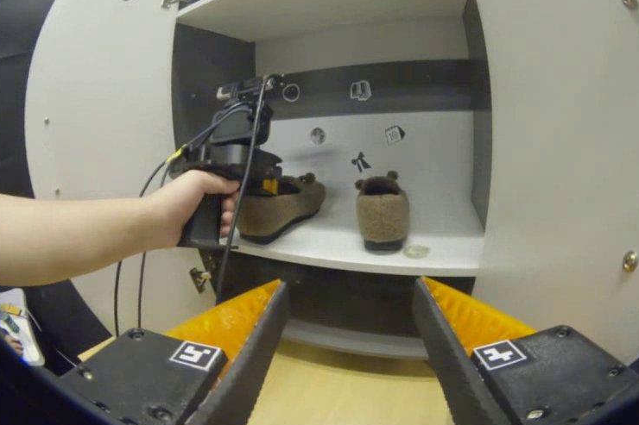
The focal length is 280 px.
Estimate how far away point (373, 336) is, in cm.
38.3
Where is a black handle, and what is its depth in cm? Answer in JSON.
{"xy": [202, 228], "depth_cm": 27.7}
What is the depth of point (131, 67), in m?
0.30
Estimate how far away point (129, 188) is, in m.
0.32
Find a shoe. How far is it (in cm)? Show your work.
Location: (382, 197)
Endpoints: (357, 216), (408, 209)
Size in pixels = √((408 - 357)² + (216 - 209)²) = 51 px
Actual size ≈ 6.7 cm
Depth = focal length × actual size / size in pixels = 280 × 6.7 / 51 = 36.8 cm
